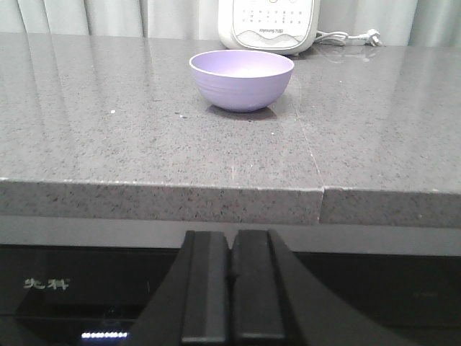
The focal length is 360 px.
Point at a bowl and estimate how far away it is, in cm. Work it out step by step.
Position in the image: (240, 81)
Endpoints: (195, 81), (288, 81)
Apparent size = 288 - 195 = 93 px
Actual size: about 11.3 cm
Depth = focal length * actual size / apparent size = 360 * 11.3 / 93 = 43.7 cm
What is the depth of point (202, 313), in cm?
7.5
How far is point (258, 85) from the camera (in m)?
0.411
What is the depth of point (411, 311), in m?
0.416
